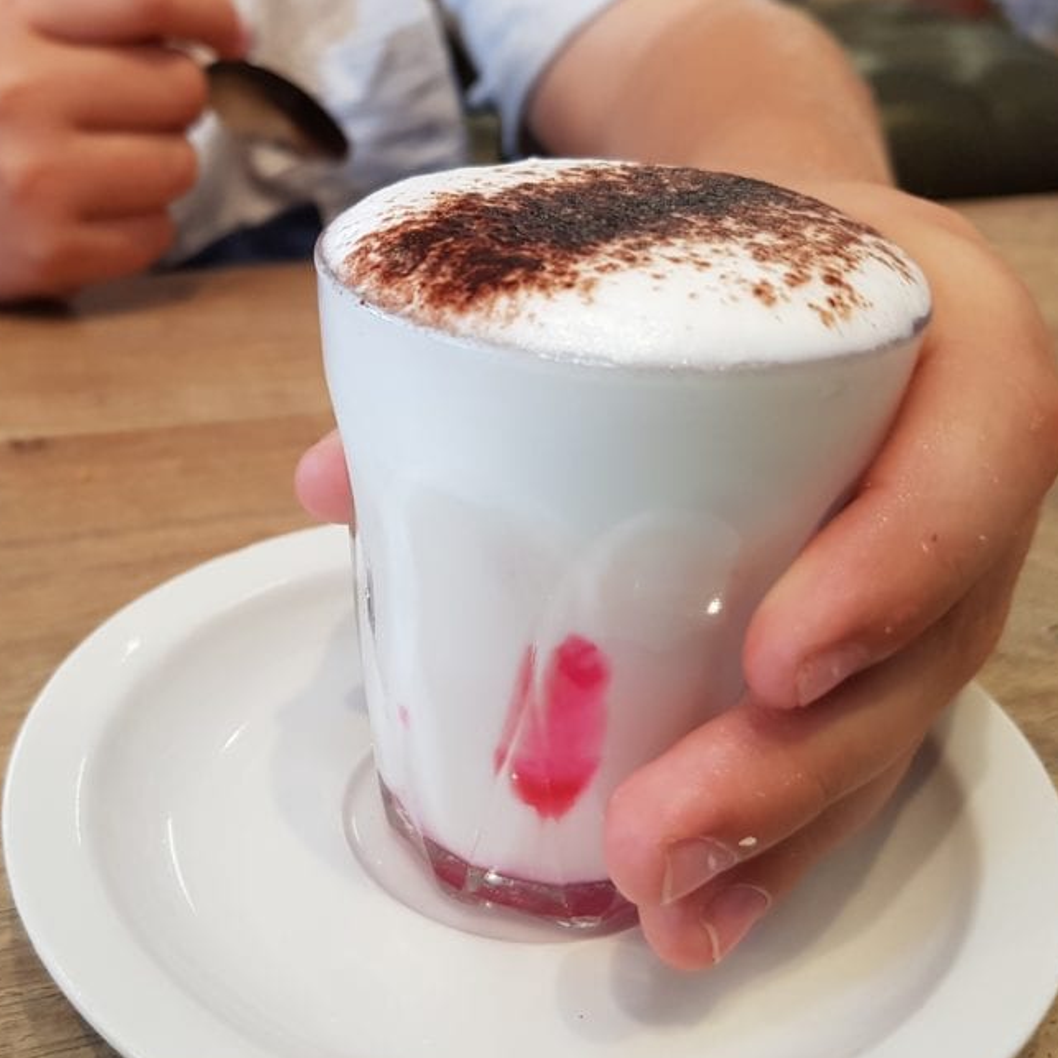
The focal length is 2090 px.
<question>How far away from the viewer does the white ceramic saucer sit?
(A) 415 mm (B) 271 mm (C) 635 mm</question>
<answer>(B)</answer>
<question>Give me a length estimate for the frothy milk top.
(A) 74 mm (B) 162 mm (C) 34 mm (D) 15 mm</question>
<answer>(A)</answer>
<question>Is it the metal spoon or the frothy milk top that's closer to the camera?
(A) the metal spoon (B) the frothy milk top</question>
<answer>(B)</answer>
